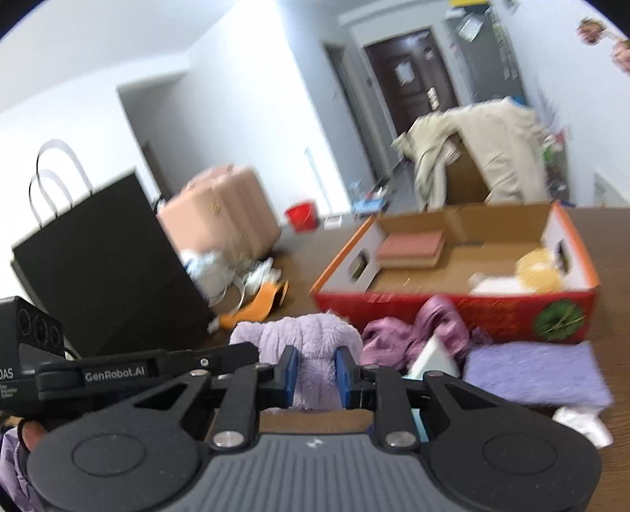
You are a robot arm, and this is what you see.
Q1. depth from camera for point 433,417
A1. 0.07 m

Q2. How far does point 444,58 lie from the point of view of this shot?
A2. 2.96 m

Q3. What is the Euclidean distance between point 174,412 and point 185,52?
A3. 4.00 m

